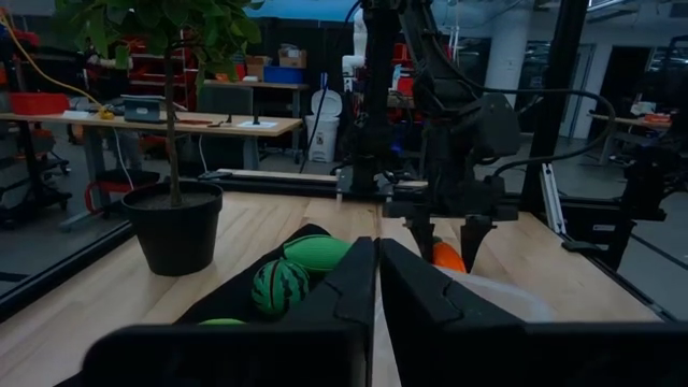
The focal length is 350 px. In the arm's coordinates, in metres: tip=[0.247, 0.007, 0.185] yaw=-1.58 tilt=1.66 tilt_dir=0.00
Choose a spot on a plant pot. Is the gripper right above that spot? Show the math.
Plant pot: pixel (175, 231)
Spot straight below the gripper: below the image
Error right in the image: about -0.217 m
Error up in the image: about 0.306 m
Image right, in the arm's axes = (cos(yaw), sin(yaw)) = (cos(-1.58), sin(-1.58)) = (-0.009, -1.000)
Image up, in the arm's axes = (-sin(yaw), cos(yaw)) = (1.000, -0.009)
Move = error right * image right + error up * image up = -0.217 * (-0.009, -1.000) + 0.306 * (1.000, -0.009) = (0.308, 0.214) m
New position = tip + move = (0.247, 0.007) + (0.308, 0.214) = (0.555, 0.221) m
Length of the move = sqrt(0.308^2 + 0.214^2) = 0.375 m
Lined up (within 0.02 m)? 0.375 >= 0.02, so no
